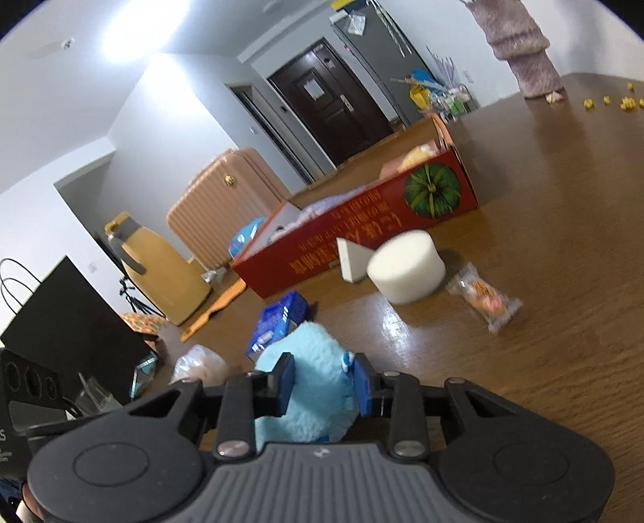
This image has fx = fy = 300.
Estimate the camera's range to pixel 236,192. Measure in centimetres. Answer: 66.4
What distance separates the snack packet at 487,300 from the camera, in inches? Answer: 6.4
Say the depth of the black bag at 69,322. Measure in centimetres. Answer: 44.9
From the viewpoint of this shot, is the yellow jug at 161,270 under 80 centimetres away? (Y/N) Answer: Y
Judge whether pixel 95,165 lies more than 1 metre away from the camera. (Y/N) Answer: Y
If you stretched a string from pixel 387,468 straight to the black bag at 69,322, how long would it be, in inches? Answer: 26.4
